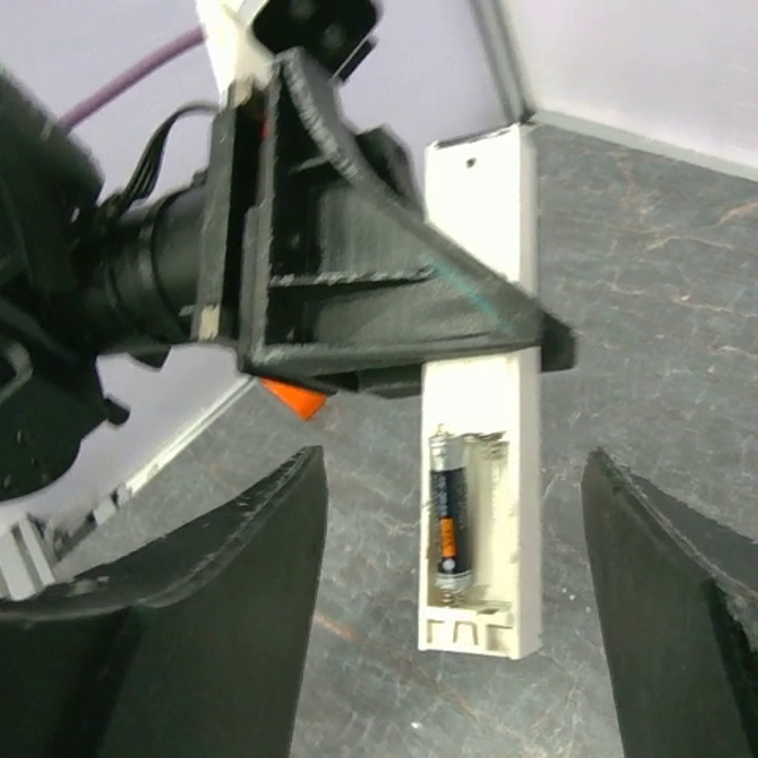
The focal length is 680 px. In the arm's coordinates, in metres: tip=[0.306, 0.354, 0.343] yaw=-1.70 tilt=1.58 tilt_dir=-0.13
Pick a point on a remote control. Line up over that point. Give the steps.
Remote control: pixel (510, 474)
Spot straight below the gripper: (505, 541)
Gap right in the image ≈ 0.004 m
Gap up in the image ≈ 0.016 m
Image right, in the arm's axes = (cos(yaw), sin(yaw)) = (cos(-1.70), sin(-1.70)) = (-0.129, -0.992)
Image up, in the arm's axes = (-sin(yaw), cos(yaw)) = (0.992, -0.129)
Move = gap right × image right + gap up × image up = 0.004 × (-0.129, -0.992) + 0.016 × (0.992, -0.129) = (0.015, -0.006) m
Target = tip + move = (0.306, 0.354) + (0.015, -0.006) = (0.321, 0.348) m
Length of the move = √(0.015² + (-0.006)²) = 0.016 m
Lined up already (within 0.02 m)? 0.016 < 0.02, so yes
